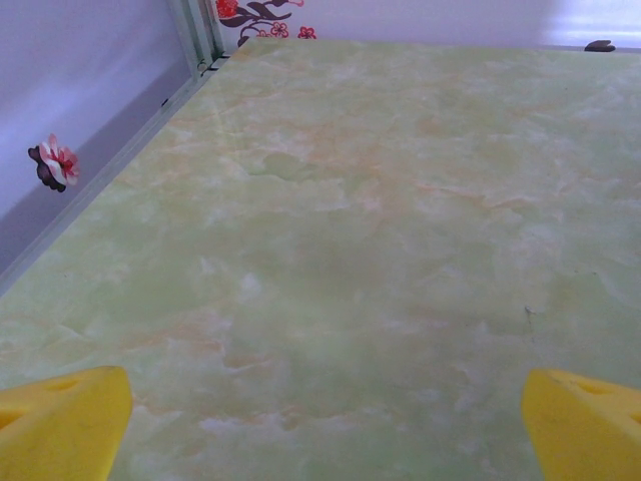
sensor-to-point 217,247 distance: 23 cm
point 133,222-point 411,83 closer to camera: point 133,222
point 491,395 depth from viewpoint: 16 cm
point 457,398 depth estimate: 16 cm
